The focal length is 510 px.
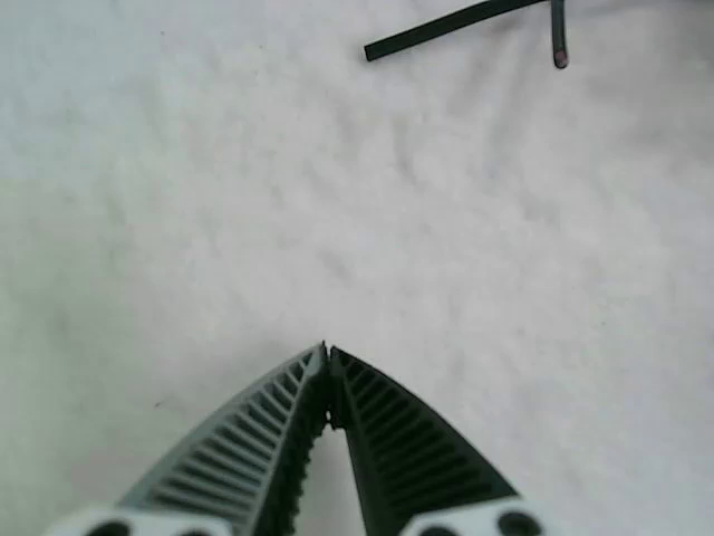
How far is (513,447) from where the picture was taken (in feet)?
0.400

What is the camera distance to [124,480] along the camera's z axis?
13.3 cm

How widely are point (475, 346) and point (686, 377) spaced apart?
1.89 inches

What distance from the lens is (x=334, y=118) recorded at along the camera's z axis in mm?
135

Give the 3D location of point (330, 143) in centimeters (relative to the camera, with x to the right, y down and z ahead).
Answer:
(-0.4, -3.1, 13.5)

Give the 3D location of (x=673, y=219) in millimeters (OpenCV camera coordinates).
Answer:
(78, -10, 121)

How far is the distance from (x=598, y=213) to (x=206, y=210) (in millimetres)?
100

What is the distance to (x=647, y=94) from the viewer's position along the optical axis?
12.4 cm

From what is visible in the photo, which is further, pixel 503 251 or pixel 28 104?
pixel 28 104

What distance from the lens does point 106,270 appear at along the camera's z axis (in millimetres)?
140

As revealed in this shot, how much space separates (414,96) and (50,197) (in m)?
0.106

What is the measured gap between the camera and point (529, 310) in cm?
12.4

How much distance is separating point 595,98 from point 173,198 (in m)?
0.112

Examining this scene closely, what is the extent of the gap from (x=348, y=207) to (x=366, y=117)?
0.024 m

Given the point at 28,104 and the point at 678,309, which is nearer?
the point at 678,309

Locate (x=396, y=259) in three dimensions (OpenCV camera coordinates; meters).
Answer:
(0.013, -0.001, 0.129)

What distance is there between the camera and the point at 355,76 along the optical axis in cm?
13.5

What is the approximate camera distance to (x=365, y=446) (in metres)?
0.094

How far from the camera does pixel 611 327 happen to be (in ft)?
0.397

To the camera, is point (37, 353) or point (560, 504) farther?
point (37, 353)

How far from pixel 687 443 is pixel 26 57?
0.206m
